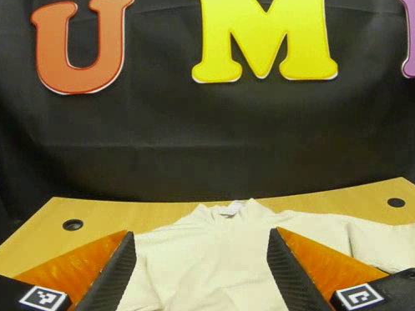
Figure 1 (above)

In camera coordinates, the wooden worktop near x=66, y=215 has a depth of 61 cm.
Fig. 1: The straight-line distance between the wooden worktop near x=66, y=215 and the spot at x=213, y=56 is 58 cm.
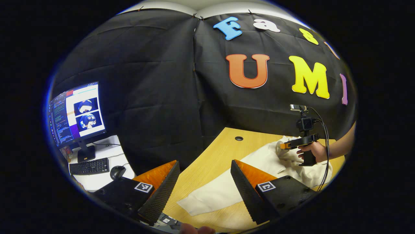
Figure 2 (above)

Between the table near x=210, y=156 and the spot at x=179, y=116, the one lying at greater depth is the spot at x=179, y=116.
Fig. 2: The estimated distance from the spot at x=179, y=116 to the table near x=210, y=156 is 43 cm.
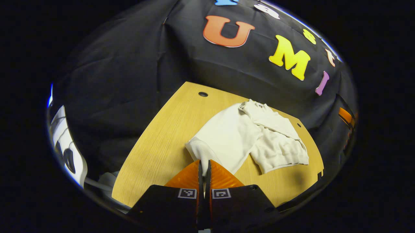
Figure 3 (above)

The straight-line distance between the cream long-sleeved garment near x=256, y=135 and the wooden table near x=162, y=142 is 28 cm.
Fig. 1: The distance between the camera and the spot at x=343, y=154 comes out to 63 cm.
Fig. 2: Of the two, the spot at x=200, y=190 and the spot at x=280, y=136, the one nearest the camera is the spot at x=200, y=190.
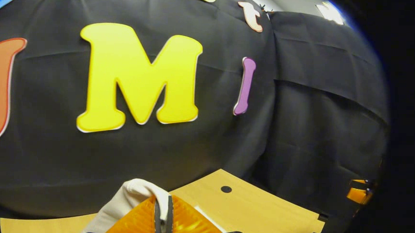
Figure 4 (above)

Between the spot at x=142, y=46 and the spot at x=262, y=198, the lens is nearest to the spot at x=142, y=46.
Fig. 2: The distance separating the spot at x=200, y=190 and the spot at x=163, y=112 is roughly 59 cm.
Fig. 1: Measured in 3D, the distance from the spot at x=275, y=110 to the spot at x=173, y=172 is 30 cm.
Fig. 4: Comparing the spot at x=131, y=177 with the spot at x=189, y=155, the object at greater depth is the spot at x=189, y=155.
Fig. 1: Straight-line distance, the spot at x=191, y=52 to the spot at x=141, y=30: 14 cm.
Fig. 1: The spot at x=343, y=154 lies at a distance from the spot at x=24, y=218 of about 101 cm.
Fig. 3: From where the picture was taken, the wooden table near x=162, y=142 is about 25 cm away.
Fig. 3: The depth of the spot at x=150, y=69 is 52 cm.
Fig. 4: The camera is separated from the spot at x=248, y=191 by 61 cm.
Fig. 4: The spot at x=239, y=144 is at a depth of 76 cm.
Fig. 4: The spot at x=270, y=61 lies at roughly 82 cm from the camera.
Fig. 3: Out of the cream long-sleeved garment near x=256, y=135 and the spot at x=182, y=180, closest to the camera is the spot at x=182, y=180.
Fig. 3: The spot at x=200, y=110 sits 41 cm from the camera.
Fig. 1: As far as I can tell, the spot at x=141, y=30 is 55 cm from the camera.
